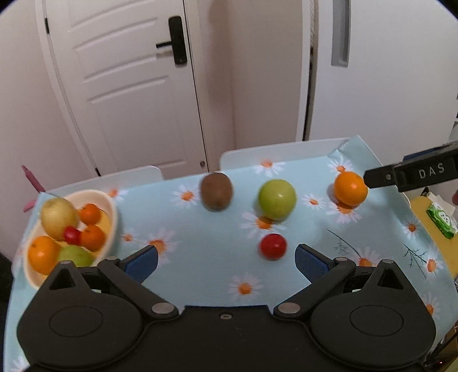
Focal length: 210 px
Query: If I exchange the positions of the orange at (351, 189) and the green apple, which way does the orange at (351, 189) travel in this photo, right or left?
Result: Left.
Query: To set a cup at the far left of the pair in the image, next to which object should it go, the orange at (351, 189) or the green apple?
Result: The green apple.
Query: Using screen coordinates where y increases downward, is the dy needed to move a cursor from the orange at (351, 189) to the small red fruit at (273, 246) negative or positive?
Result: Positive.
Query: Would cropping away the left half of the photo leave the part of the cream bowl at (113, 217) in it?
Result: No.
